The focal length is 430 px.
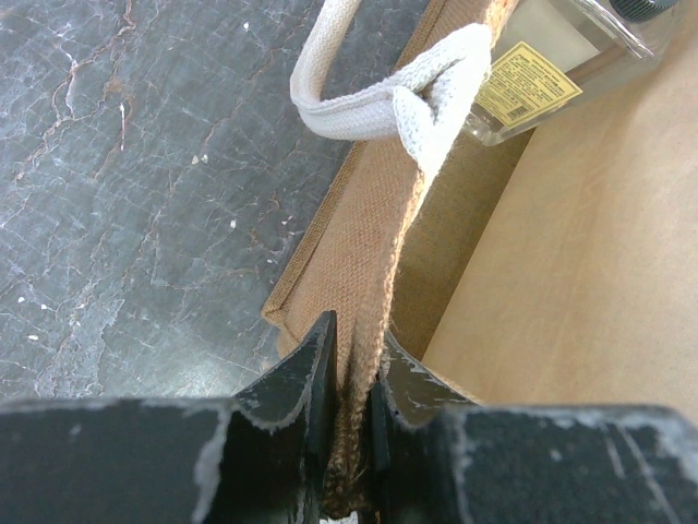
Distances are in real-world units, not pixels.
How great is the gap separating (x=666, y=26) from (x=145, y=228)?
0.334 meters

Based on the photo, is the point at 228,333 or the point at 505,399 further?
the point at 228,333

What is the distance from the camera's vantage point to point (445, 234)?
347mm

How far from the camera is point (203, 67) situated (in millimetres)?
313

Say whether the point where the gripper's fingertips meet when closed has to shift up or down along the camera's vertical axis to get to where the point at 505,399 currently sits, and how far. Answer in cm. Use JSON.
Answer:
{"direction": "down", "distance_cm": 5.7}

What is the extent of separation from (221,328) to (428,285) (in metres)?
0.164

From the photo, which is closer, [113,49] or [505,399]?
[505,399]

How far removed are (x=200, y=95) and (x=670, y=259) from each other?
310 millimetres

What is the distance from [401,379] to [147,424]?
0.201 ft

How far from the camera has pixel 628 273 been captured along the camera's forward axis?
0.208m

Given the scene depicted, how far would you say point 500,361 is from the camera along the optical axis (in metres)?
0.254

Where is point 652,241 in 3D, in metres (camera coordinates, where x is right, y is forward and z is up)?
(0.145, 0.206, 0.009)

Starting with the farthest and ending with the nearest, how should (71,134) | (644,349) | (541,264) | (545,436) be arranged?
(71,134) > (541,264) > (644,349) > (545,436)

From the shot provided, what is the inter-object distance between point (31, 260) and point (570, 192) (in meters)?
0.360

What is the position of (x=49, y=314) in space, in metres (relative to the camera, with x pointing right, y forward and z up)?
(-0.208, 0.286, -0.036)

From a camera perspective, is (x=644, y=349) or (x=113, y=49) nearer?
(x=644, y=349)

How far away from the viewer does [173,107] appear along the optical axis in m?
0.307

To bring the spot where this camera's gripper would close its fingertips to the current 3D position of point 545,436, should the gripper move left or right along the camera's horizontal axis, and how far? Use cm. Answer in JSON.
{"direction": "right", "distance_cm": 1.7}

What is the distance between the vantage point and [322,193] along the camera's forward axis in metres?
0.333

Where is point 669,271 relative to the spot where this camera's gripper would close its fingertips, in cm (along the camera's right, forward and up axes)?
(14.5, 4.3, 1.5)

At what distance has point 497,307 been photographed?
11.12 inches

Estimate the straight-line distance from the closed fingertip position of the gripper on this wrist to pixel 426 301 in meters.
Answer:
0.208

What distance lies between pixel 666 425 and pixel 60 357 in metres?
0.344

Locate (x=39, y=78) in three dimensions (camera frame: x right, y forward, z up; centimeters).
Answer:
(-21.5, 28.6, 12.4)

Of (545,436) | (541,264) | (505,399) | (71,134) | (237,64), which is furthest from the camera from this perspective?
(237,64)

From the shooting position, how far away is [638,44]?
8.21 inches

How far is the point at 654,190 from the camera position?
0.718ft
